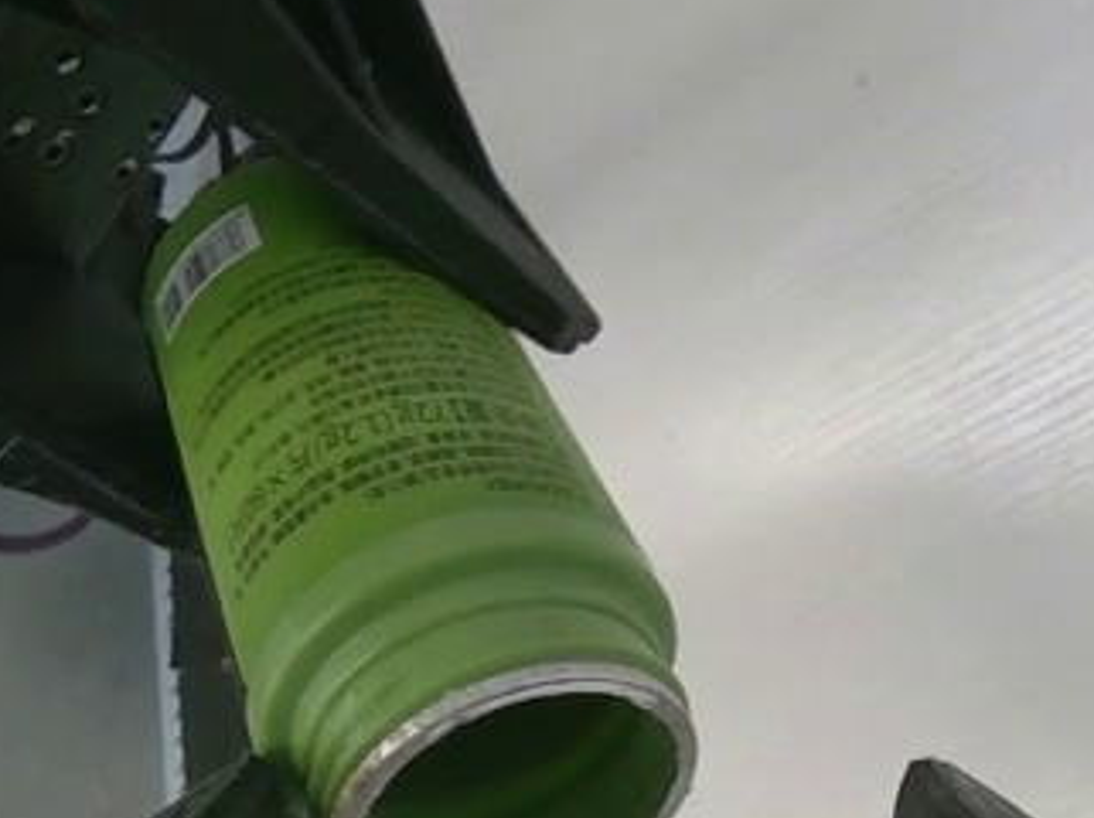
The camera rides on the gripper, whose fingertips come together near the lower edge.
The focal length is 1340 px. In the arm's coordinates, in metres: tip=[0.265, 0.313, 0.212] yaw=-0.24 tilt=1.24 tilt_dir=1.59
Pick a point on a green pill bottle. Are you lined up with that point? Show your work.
Green pill bottle: pixel (451, 625)
Going straight down, the gripper lands at: (596, 792)
Gap right in the image ≈ 0.003 m
Gap up in the image ≈ 0.012 m
Image right, in the arm's axes = (cos(yaw), sin(yaw)) = (cos(-0.24), sin(-0.24)) = (0.971, -0.238)
Image up, in the arm's axes = (-sin(yaw), cos(yaw)) = (0.238, 0.971)
Move = gap right × image right + gap up × image up = 0.003 × (0.971, -0.238) + 0.012 × (0.238, 0.971) = (0.006, 0.011) m
Target = tip + move = (0.265, 0.313) + (0.006, 0.011) = (0.271, 0.324) m
Length of the move = √(0.006² + 0.011²) = 0.013 m
Lined up (within 0.02 m)? 0.013 < 0.02, so yes
